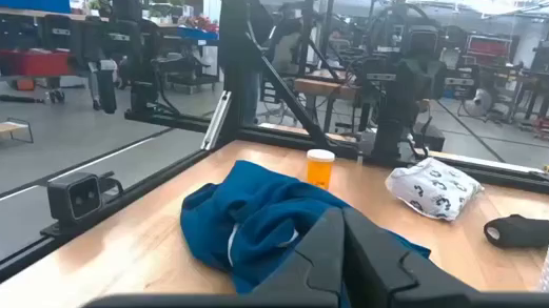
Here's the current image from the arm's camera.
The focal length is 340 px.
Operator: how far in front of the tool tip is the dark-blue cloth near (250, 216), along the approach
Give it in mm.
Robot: The remaining forward travel before the fingers are even with the dark-blue cloth near (250, 216) is 185 millimeters.
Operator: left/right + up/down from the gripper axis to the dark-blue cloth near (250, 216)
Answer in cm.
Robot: The alignment correction needed for the dark-blue cloth near (250, 216) in the gripper frame is 6.6 centimeters to the left and 9.6 centimeters down.
